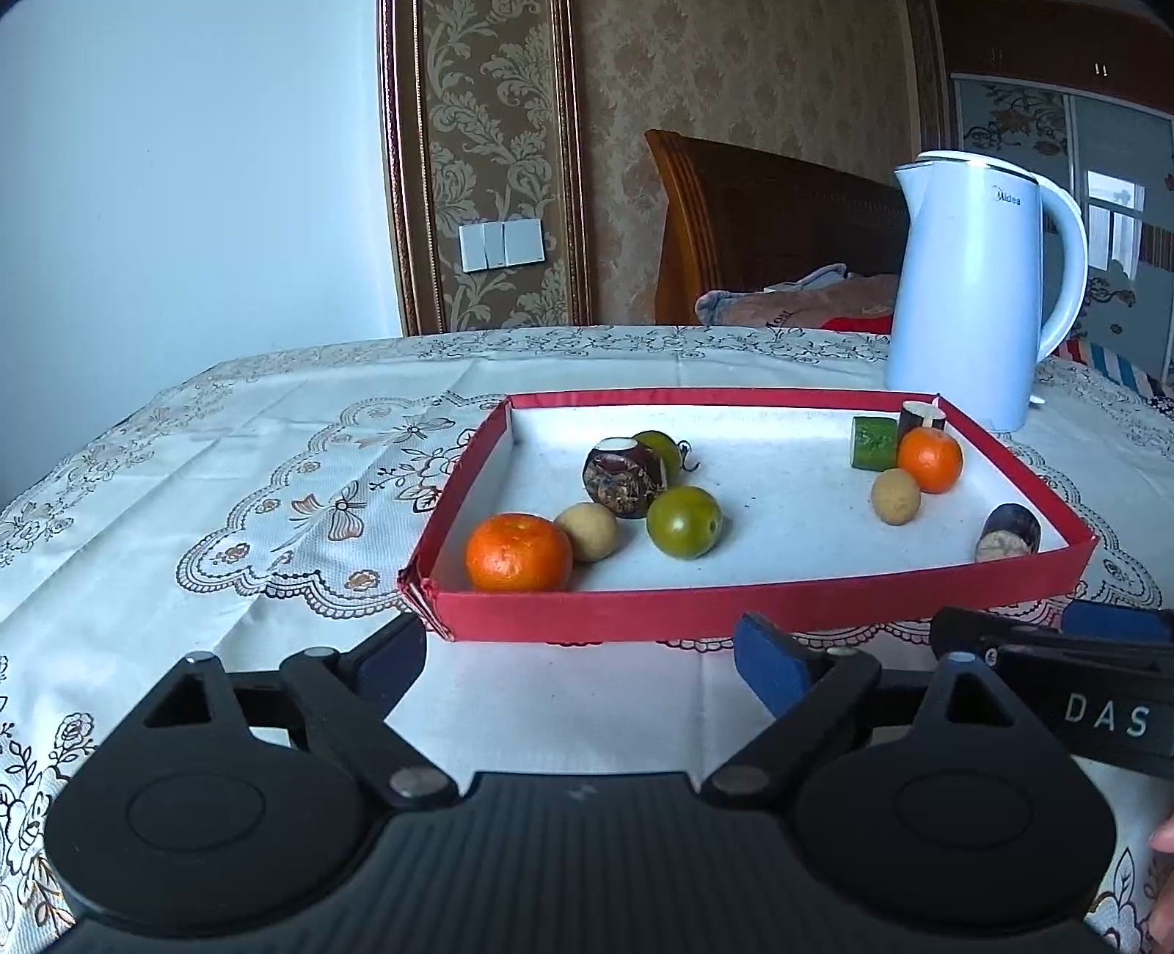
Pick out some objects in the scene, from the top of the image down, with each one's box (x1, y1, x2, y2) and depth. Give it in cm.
1. wooden headboard: [646, 130, 908, 324], 125.6 cm
2. light blue electric kettle: [885, 151, 1088, 432], 36.0 cm
3. white light switch: [504, 219, 545, 266], 101.0 cm
4. white light switch: [483, 222, 507, 268], 96.5 cm
5. white light switch: [459, 223, 489, 273], 96.5 cm
6. red and white tray: [399, 388, 1096, 643], 25.8 cm
7. dark purple eggplant piece: [896, 401, 946, 447], 31.0 cm
8. green cucumber piece: [851, 416, 898, 472], 30.1 cm
9. green tomato: [633, 430, 683, 483], 30.0 cm
10. dark brown chestnut: [583, 437, 668, 519], 27.5 cm
11. beige longan: [870, 468, 921, 526], 25.6 cm
12. green tomato: [646, 486, 723, 560], 24.4 cm
13. beige longan: [554, 502, 620, 564], 24.9 cm
14. dark purple eggplant piece: [974, 503, 1041, 563], 19.9 cm

